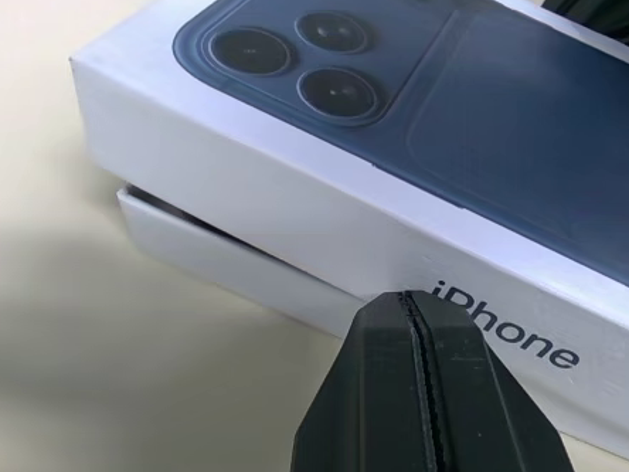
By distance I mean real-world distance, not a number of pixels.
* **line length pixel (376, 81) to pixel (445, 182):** 27 mm
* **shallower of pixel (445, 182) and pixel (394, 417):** pixel (394, 417)
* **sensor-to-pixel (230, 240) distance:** 110 mm
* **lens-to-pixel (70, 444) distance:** 104 mm
